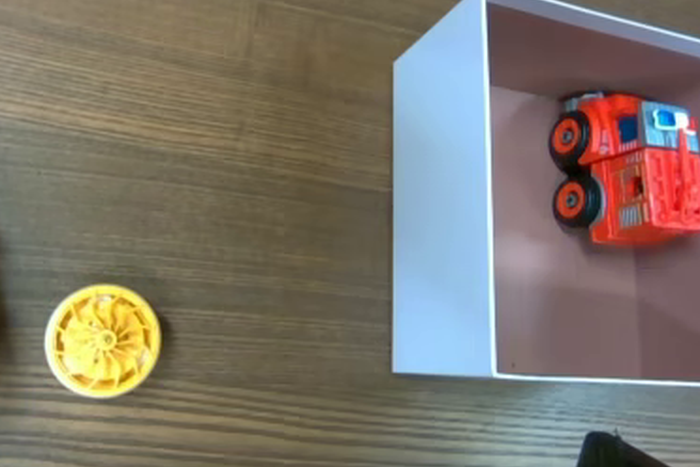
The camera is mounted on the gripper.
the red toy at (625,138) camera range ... 35.6 cm
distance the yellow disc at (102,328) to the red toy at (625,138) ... 31.0 cm
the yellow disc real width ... 5.0 cm
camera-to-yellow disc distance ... 27.5 cm
